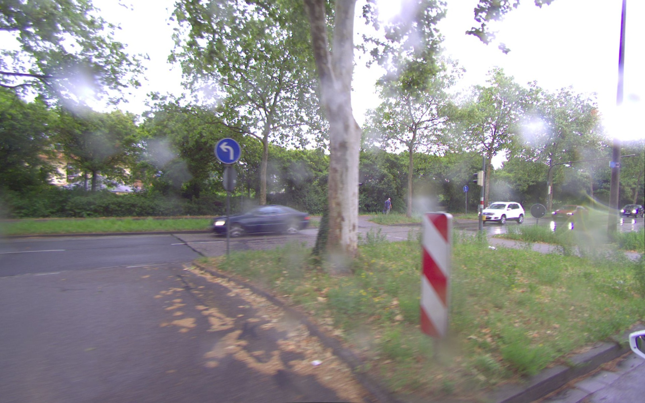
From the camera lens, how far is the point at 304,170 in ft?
88.2

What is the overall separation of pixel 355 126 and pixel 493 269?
3.57m

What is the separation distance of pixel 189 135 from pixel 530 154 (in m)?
34.0

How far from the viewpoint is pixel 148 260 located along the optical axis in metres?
8.31

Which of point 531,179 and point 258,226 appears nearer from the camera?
point 258,226

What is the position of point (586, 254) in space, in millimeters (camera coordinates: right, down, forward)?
(6343, 1174, 8013)

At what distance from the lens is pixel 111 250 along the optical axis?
9960 mm

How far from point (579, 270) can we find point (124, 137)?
23095 millimetres

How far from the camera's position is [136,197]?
67.5 feet

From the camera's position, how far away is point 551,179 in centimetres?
4436

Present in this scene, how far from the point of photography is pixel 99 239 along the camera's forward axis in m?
12.1

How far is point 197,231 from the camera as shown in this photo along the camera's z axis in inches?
618

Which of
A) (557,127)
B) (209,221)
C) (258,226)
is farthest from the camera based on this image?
(557,127)

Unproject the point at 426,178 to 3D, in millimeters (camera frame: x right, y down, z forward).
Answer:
(10349, -2482, 33779)

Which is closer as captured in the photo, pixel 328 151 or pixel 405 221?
pixel 328 151

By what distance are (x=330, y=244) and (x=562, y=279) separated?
4176 mm

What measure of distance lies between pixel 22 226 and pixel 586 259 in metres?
18.8

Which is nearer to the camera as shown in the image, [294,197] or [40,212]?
[40,212]

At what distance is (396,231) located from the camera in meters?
16.5

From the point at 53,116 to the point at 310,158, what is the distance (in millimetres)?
18166

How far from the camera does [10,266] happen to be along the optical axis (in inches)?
301

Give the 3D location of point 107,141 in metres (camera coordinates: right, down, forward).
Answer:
(-13.07, -3.59, 19.89)

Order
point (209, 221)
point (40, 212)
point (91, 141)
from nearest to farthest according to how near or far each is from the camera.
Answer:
point (209, 221) → point (40, 212) → point (91, 141)
